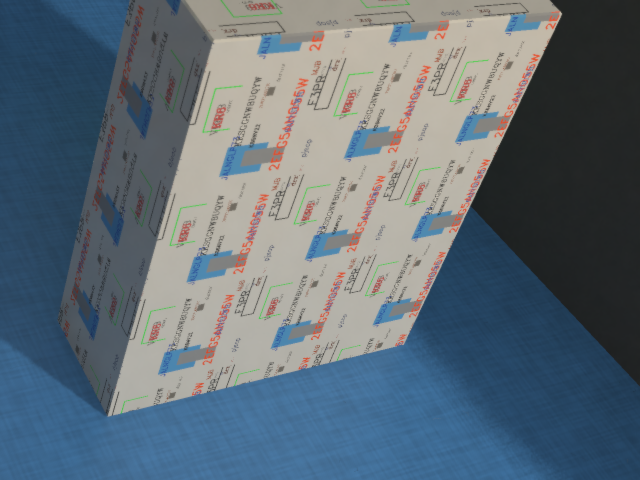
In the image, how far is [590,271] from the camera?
0.711 m

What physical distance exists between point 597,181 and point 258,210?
0.764 feet

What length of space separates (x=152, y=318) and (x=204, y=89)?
12.1 centimetres

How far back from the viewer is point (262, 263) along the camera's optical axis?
56.2 cm

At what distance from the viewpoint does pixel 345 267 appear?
1.954 feet

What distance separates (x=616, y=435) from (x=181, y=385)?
0.225 m

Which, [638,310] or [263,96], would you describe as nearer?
[263,96]

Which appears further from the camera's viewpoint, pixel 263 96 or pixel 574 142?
pixel 574 142

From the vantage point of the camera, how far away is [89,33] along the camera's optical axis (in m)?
0.792

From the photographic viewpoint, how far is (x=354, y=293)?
61.5cm

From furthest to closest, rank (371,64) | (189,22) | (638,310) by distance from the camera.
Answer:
1. (638,310)
2. (371,64)
3. (189,22)

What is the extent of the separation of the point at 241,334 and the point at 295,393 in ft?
0.172

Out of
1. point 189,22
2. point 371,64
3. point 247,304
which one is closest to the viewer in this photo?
point 189,22

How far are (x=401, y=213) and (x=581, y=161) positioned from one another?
0.154m

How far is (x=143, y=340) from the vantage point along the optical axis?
55.8 centimetres

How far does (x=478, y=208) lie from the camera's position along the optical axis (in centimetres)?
77.0

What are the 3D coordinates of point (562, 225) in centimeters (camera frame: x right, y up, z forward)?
(13.1, 0.8, 72.0)

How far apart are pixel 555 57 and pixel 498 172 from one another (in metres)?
0.081

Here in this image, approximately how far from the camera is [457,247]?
2.437ft

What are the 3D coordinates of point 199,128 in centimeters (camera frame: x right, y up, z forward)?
(-4.4, 4.0, 48.3)

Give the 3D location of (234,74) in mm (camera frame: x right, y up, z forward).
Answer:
(-30, 59, 472)

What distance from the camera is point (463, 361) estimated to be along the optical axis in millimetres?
677

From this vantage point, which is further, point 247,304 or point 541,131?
point 541,131
